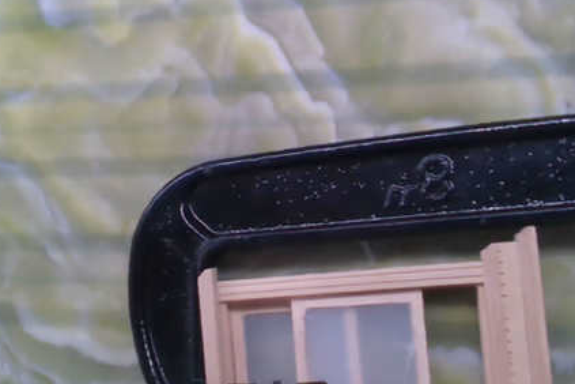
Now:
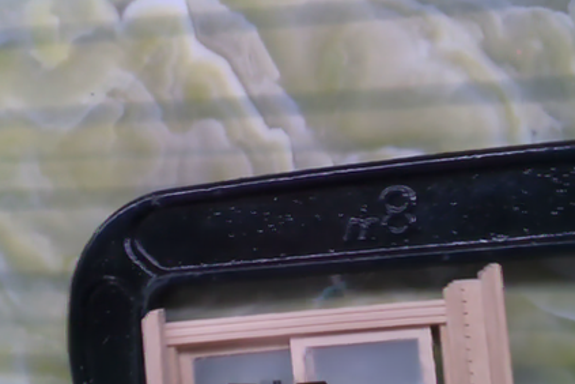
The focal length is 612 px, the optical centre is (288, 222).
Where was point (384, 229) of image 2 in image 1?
[423, 195]
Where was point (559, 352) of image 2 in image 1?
out of view
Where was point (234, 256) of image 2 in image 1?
[281, 220]
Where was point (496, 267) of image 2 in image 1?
[532, 230]
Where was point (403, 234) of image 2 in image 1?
[441, 201]
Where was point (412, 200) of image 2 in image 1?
[450, 169]
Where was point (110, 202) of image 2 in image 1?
[166, 170]
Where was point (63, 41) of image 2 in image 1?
[122, 20]
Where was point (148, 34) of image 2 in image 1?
[202, 13]
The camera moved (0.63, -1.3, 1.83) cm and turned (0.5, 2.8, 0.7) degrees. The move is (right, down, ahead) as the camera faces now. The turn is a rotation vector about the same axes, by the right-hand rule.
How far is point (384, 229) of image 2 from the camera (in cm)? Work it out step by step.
In image 1: (423, 195)
Lens distortion: small
Corrected for the turn = (423, 195) rotated by (-0.5, -2.8, -0.7) degrees = (392, 199)
Parallax in y = 199 − 229 = -30 px
Pixels from centre = 199 − 222 = -23 px
Depth = (focal length × move down − pixels from centre × move ahead) ÷ parallax = (612 × (-1.3) − (-23) × 1.83) ÷ (-30) = (-795.6 − (-42.09)) ÷ (-30) = -753.51 ÷ (-30) = 25.1 cm
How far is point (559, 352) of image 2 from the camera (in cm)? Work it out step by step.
In image 1: out of view, so can't triangulate
Estimated depth ≈ 25.5 cm
